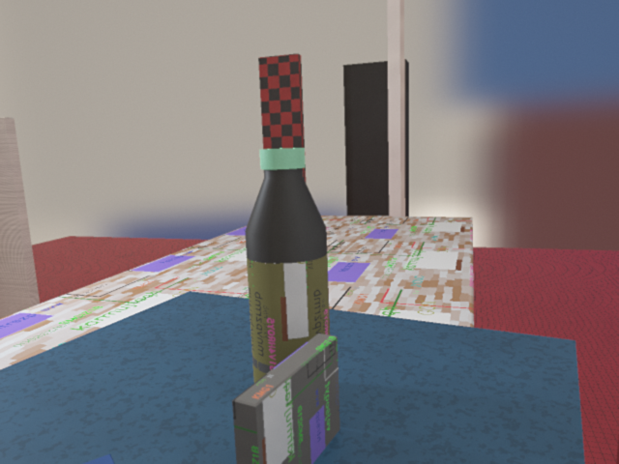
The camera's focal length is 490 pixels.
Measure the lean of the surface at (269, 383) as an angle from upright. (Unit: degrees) 90 deg
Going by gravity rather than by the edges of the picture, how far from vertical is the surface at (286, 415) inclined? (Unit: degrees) 0 deg
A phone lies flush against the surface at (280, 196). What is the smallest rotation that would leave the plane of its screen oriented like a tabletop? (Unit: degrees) 67 deg
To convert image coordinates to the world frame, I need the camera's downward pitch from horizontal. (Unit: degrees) 10 deg
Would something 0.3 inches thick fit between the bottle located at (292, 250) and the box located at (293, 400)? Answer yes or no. yes
